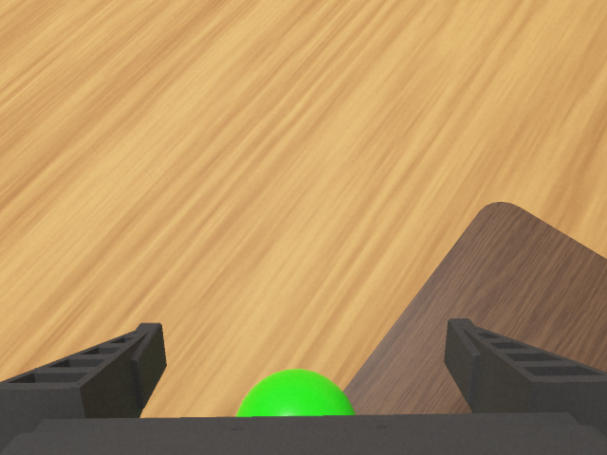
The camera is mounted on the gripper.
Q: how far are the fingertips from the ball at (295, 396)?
About 3.0 centimeters from the ball at (295, 396).
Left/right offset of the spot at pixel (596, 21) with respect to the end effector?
Roughly 22.1 centimeters to the right.
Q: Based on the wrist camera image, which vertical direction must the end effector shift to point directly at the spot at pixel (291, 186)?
Up, as the camera sees it.
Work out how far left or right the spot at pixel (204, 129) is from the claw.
For the spot at pixel (204, 129): 7.1 centimeters to the left.
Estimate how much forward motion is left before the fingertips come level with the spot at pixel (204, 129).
About 16.6 centimeters along the axis.
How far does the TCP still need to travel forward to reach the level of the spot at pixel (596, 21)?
20.3 centimeters forward.
